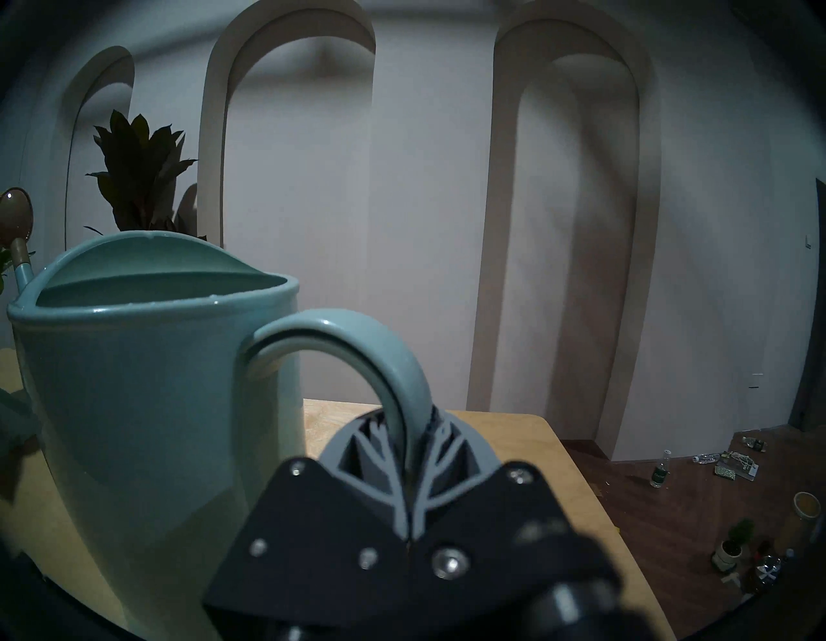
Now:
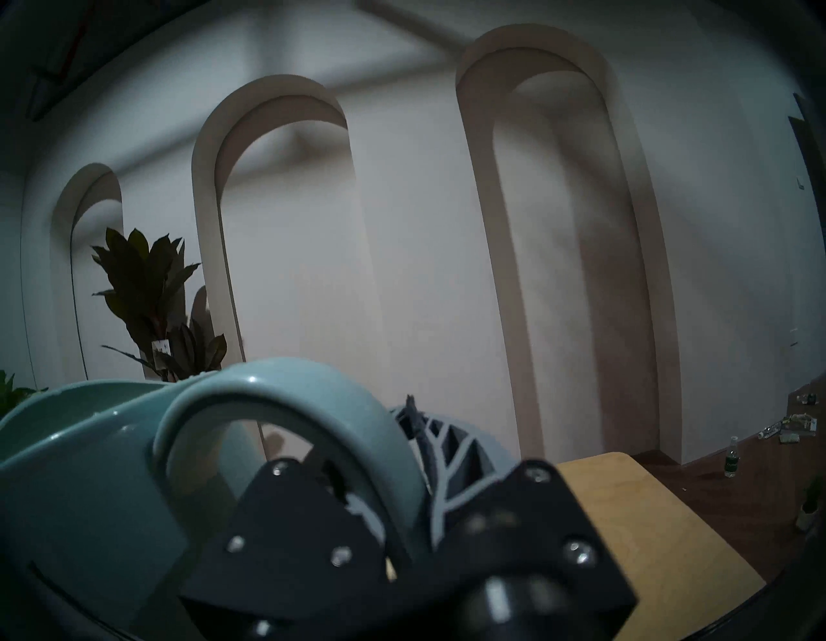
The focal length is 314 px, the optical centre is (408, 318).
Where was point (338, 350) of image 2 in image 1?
[317, 277]
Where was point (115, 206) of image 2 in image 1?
[125, 90]
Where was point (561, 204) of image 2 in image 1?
[568, 187]
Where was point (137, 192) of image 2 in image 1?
[149, 79]
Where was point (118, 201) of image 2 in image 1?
[129, 85]
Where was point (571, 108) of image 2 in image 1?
[605, 96]
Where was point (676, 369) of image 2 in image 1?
[630, 372]
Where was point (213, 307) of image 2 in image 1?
[200, 207]
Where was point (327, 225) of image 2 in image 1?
[332, 148]
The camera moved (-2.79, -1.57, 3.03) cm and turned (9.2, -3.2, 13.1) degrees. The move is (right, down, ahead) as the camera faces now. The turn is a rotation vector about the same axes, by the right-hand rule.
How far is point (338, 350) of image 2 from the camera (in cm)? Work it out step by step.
In image 1: (317, 277)
Lens distortion: small
With the camera's turn undone = (317, 277) rotated by (-9.2, 3.2, -13.1) degrees = (335, 347)
Disparity in x = 335 − 338 = -3 px, too small to triangulate
Estimated depth ≈ 154.4 cm
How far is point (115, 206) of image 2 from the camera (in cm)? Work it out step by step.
In image 1: (125, 90)
Lens distortion: too large to triangulate
Estimated depth ≈ 161.7 cm
